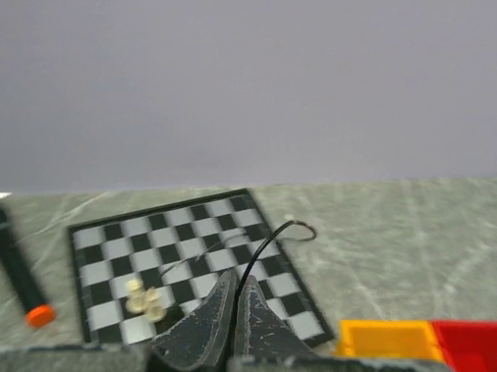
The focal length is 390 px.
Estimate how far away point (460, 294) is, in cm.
62.6
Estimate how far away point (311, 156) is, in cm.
72.7
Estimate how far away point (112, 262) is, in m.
0.571
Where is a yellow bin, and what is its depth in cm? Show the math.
Pixel: (366, 339)
Edge pixels: (342, 336), (437, 341)
Apparent span = sqrt((437 - 342)^2 + (341 - 336)^2) = 95 px
Physical span ≈ 12.2 cm
Distance from the camera = focal length * physical span / apparent span = 390 * 12.2 / 95 = 50.1 cm
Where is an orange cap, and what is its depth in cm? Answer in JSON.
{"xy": [43, 314], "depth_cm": 50.2}
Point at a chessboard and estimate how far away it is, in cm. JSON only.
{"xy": [176, 247], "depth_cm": 60.1}
